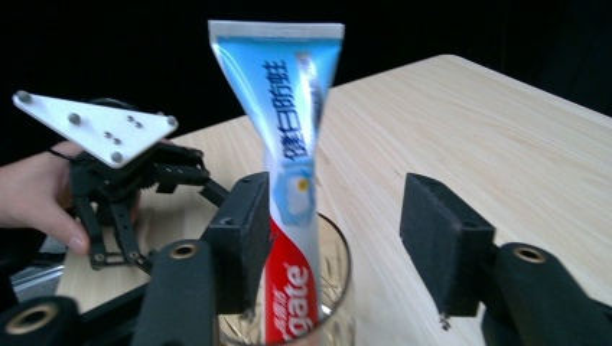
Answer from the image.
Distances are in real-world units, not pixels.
A straight line from the point at (x=494, y=104) to the point at (x=403, y=265) would be 281 mm long.
A straight line from the point at (x=541, y=67) to the point at (x=556, y=160) would be 1079 mm long.
A straight line from the point at (x=169, y=237) to the point at (x=293, y=196) would be 224 mm long.
